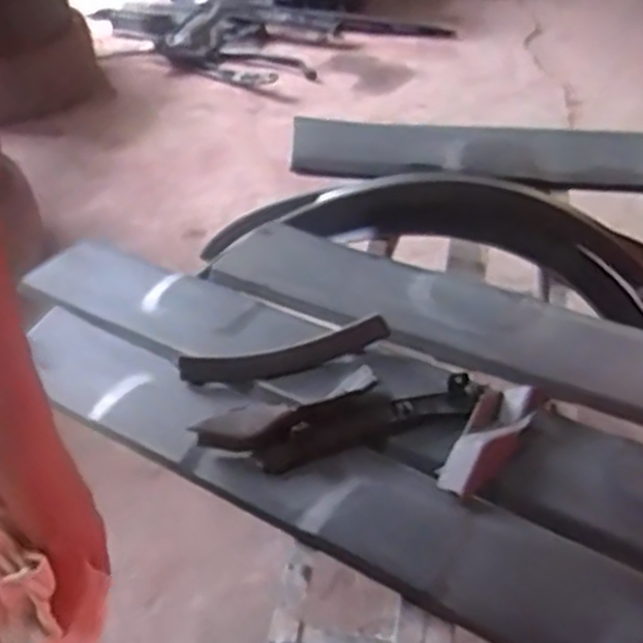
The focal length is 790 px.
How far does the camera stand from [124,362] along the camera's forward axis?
0.901m

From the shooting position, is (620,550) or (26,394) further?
(620,550)

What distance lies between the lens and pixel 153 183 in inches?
83.12

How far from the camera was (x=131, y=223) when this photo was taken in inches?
76.53

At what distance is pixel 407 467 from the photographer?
0.791 metres

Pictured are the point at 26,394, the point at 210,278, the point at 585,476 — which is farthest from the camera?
the point at 210,278

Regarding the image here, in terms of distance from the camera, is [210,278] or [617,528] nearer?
[617,528]

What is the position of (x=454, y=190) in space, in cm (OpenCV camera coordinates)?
(17.6, -17.2, 112.5)

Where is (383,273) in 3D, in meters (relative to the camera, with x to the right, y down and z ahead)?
(0.076, -0.059, 1.044)

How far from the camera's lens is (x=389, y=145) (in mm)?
1209

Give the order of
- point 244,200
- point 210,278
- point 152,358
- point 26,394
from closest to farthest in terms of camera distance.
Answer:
point 26,394 → point 152,358 → point 210,278 → point 244,200

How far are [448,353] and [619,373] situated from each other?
184 millimetres

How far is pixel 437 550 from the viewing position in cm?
72.3

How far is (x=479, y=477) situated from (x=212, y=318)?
0.364 meters

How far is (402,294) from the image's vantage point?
1.020 metres

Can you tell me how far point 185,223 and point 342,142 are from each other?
747 mm

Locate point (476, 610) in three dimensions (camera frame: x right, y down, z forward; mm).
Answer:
(135, 254, 683)

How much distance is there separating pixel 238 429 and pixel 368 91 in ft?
5.772

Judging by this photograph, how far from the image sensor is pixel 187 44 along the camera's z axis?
8.285 feet

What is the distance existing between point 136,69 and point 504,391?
1958 millimetres

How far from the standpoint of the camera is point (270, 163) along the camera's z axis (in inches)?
82.89

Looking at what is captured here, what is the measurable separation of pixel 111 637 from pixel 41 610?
547 millimetres
